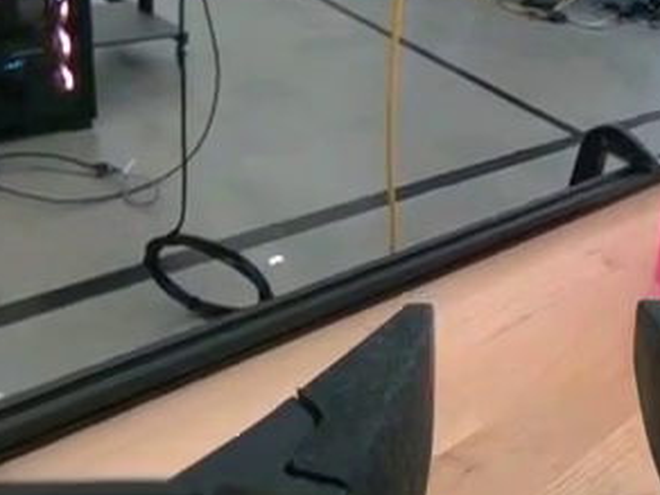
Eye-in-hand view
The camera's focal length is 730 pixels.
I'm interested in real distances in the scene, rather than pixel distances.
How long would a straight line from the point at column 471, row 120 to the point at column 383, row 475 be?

2.82 meters

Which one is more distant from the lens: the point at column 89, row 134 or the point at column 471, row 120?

the point at column 471, row 120

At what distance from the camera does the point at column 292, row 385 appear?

0.41 meters

